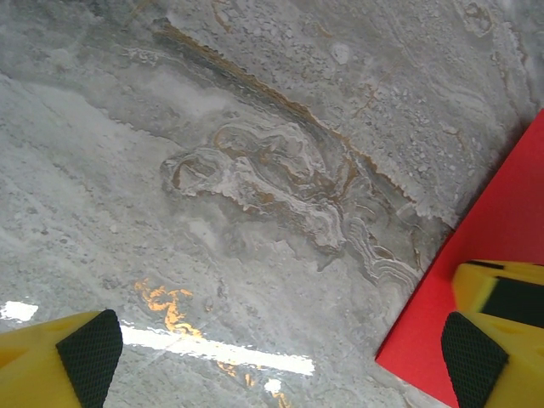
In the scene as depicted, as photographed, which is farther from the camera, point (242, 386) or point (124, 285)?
point (242, 386)

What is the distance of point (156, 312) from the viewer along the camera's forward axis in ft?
0.53

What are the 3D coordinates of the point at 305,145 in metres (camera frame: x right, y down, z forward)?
(0.015, -0.030, 0.174)

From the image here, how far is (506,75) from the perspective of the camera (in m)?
0.21

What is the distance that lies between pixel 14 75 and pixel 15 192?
47mm

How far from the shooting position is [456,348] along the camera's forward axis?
0.09 metres

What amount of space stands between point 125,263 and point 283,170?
8.8 cm

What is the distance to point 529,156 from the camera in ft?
0.71

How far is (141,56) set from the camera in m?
0.14

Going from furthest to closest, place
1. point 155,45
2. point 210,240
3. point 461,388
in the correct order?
point 210,240 > point 155,45 > point 461,388

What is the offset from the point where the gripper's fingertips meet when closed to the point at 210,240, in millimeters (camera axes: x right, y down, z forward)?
(-34, -17, 73)

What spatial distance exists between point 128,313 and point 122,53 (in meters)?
0.12

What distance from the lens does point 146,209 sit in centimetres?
15.4

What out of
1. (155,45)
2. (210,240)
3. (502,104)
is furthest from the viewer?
(502,104)

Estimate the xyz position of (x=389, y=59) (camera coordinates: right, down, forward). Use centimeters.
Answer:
(6.2, -8.0, 18.1)

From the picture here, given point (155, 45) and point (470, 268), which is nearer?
point (155, 45)

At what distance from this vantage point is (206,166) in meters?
0.16

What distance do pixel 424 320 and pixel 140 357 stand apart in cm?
17.1

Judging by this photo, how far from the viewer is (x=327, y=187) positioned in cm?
18.1

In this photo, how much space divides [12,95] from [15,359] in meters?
0.11

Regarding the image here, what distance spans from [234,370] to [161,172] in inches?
4.40

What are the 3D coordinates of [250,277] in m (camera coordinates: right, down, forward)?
(-0.014, 0.038, 0.175)

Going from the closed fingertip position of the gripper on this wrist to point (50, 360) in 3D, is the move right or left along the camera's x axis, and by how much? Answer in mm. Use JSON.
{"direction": "left", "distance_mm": 47}

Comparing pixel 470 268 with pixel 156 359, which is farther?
pixel 470 268

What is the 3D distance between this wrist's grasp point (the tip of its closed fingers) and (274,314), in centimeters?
9.3

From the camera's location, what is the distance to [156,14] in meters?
0.14

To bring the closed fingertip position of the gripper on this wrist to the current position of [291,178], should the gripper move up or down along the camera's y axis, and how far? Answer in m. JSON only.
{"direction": "up", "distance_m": 0.048}
